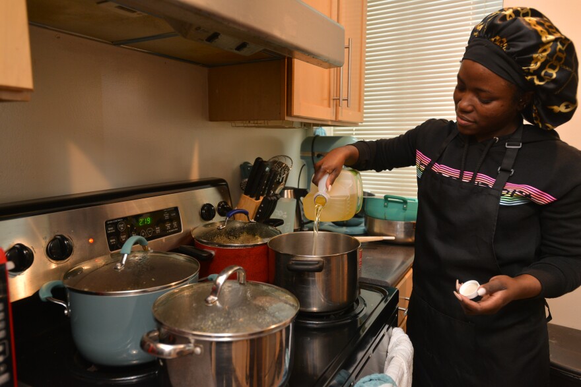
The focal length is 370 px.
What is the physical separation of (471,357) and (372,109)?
67.4 inches

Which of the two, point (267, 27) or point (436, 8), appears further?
point (436, 8)

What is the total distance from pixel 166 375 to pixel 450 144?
94 cm

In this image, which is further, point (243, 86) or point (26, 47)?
point (243, 86)

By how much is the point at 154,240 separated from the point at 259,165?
1.39 feet

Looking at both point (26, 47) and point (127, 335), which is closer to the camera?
point (26, 47)

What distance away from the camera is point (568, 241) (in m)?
0.89

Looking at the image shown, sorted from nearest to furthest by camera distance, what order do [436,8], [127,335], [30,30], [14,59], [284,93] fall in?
[14,59] < [127,335] < [30,30] < [284,93] < [436,8]

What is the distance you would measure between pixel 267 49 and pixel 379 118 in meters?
1.52

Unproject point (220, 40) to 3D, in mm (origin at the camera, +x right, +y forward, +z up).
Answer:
(-165, 864, 362)

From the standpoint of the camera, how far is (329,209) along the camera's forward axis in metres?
1.37

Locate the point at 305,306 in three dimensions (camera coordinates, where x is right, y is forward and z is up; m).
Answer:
(0.03, 0.86, -0.27)

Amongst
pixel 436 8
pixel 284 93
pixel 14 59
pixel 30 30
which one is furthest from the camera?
pixel 436 8

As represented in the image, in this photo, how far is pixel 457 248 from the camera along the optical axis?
100cm

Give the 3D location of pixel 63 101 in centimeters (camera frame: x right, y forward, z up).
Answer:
(-57, 92, 23)

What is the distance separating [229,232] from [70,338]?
426 millimetres

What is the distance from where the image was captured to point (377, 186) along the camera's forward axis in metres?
2.42

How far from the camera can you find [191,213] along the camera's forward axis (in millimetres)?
1134

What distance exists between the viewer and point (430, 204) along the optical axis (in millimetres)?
1086

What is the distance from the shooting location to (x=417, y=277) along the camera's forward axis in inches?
44.9

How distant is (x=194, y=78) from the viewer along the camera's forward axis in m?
1.29

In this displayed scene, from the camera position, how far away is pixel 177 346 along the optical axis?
1.59 ft

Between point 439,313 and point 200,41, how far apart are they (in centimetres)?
97
